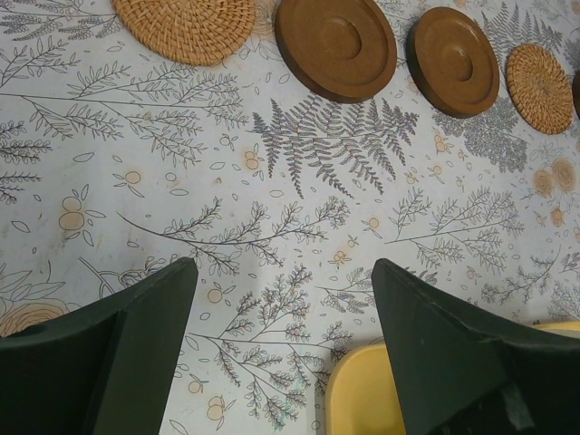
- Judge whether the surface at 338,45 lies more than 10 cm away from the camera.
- Yes
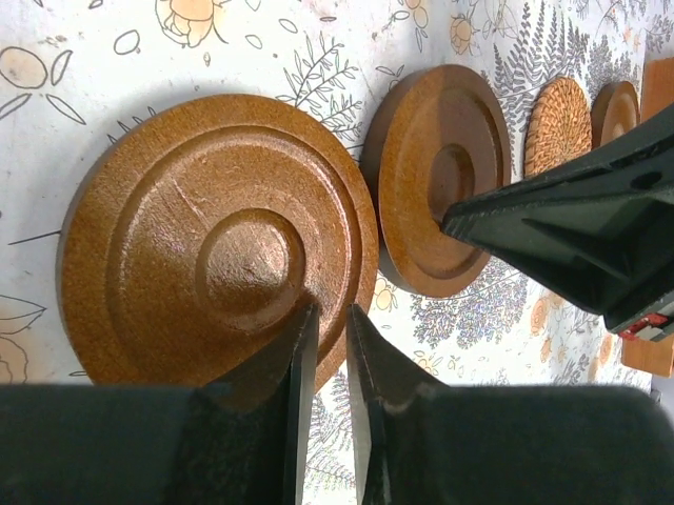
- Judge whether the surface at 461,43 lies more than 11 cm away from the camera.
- Yes
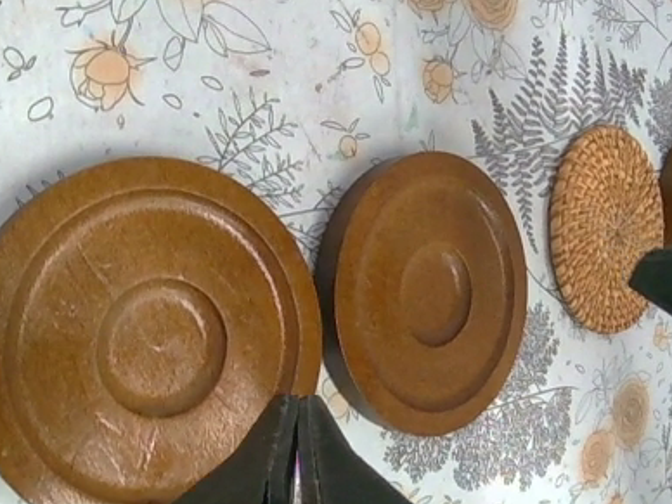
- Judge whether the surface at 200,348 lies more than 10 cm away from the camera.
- Yes
